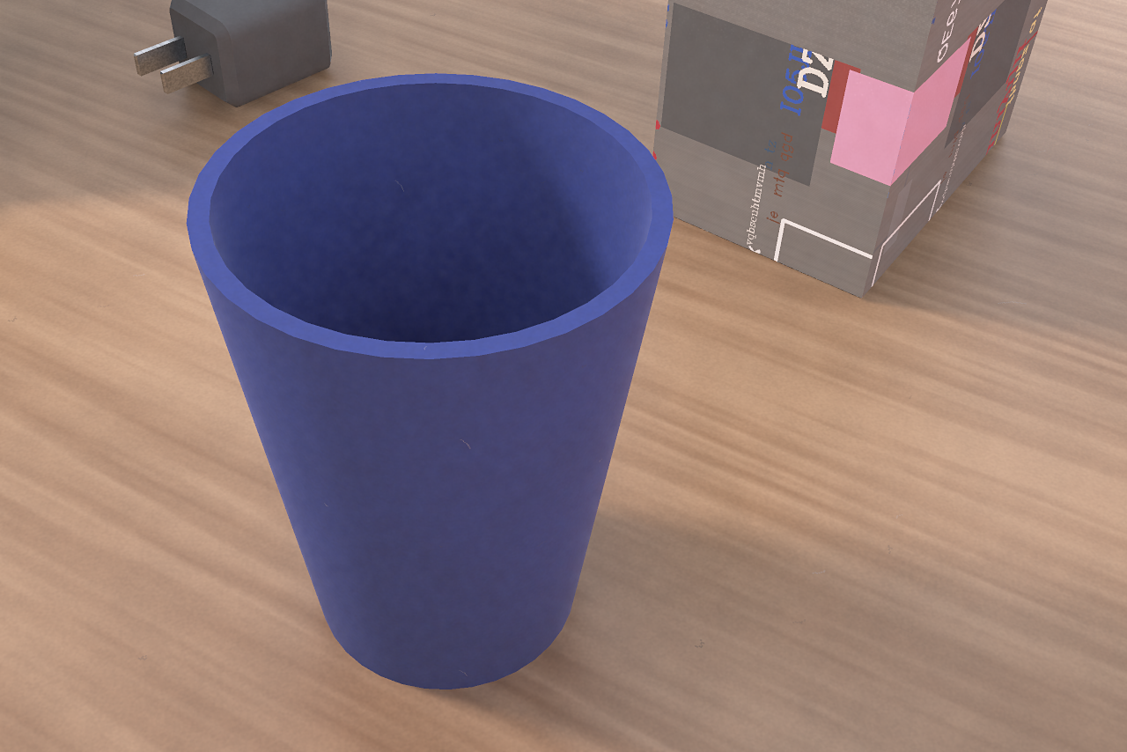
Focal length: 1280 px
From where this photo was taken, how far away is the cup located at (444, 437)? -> 170 mm
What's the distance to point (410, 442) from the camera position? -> 170 mm
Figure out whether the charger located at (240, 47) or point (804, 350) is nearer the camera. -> point (804, 350)
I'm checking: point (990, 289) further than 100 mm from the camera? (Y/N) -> Y
